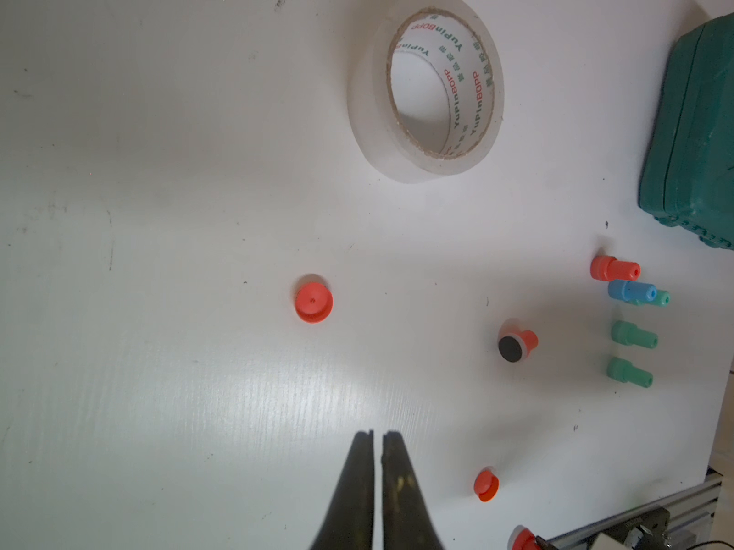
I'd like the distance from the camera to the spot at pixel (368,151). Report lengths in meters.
roughly 0.213 m
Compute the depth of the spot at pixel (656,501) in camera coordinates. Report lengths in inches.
roughly 18.4 in
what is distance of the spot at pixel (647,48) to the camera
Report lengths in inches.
roughly 12.6 in
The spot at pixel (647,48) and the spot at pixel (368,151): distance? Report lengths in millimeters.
roughly 357 mm
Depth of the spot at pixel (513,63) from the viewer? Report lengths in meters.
roughly 0.258 m
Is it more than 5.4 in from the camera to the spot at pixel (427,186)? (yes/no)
yes
